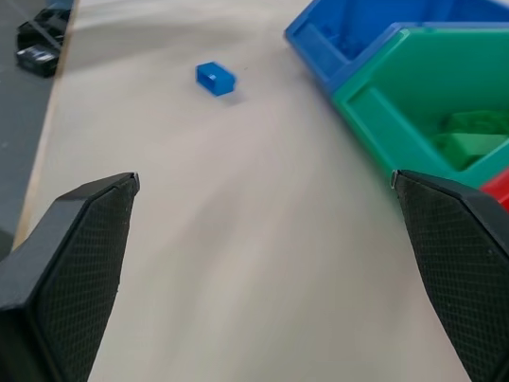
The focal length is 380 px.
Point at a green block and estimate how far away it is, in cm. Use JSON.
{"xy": [462, 150], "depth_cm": 19.8}
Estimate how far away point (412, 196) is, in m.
0.093
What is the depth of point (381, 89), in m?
0.258
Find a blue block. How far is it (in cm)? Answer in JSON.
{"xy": [214, 78], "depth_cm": 30.4}
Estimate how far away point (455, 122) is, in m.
0.265
